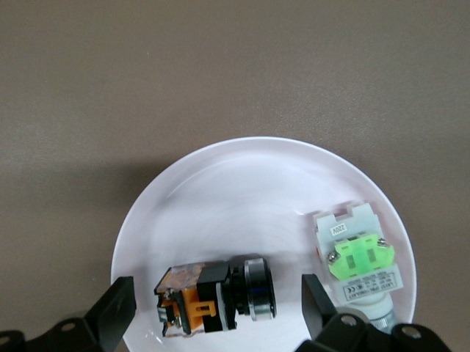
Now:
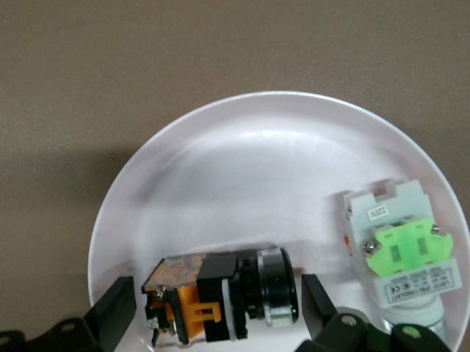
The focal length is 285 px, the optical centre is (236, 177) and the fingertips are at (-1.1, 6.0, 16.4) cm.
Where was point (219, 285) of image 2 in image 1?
[214, 288]
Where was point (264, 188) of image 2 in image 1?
[251, 209]
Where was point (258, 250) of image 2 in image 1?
[246, 260]
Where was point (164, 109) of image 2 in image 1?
[170, 147]
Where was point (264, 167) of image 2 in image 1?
[250, 193]
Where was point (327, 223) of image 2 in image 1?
[301, 237]
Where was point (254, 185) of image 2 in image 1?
[243, 207]
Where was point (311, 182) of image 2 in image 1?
[288, 204]
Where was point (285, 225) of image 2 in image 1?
[268, 239]
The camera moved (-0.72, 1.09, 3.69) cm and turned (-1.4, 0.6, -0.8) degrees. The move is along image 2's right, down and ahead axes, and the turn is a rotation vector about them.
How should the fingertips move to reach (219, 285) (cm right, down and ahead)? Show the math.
Same point in image 1: (214, 288)
Lens distortion: small
With the camera's turn undone = (214, 288) rotated by (1.4, -0.6, 0.8) degrees = (210, 280)
Disparity in x = 210 - 219 = -9 px, too small to triangulate
Estimated depth ≈ 12.2 cm
Right of the camera = (x - centre x) · depth / focal length = (219 - 236) · 12.2 / 285 = -0.7 cm
Down from the camera = (y - centre y) · depth / focal length = (285 - 177) · 12.2 / 285 = 4.6 cm
From the fingertips = (right, down, depth) - fingertips = (-0.7, 4.6, 12.2) - (-1.1, 6.0, 16.4) = (0.4, -1.4, -4.2) cm
Between the fingers? maybe
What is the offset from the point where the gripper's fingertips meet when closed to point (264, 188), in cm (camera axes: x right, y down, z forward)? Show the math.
Same point in image 1: (251, 209)
Lens distortion: small
With the camera's turn undone = (251, 209) rotated by (1.4, -0.6, 0.8) degrees = (248, 202)
Disparity in x = 248 - 264 = -16 px
Pixels from centre = 248 - 236 = 12 px
Depth = (focal length · move right - pixels from centre · move ahead) / disparity = (285 · (-0.72) - 12 · 3.69) / (-16) = (-205.2 - 44.28) / (-16) = -249.48 / (-16) = 15.6 cm
Right of the camera = (x - centre x) · depth / focal length = (264 - 236) · 15.6 / 285 = 1.5 cm
Down from the camera = (y - centre y) · depth / focal length = (188 - 177) · 15.6 / 285 = 0.6 cm
From the fingertips = (right, down, depth) - fingertips = (1.5, 0.6, 15.6) - (-1.1, 6.0, 16.4) = (2.6, -5.4, -0.8) cm
Between the fingers? no
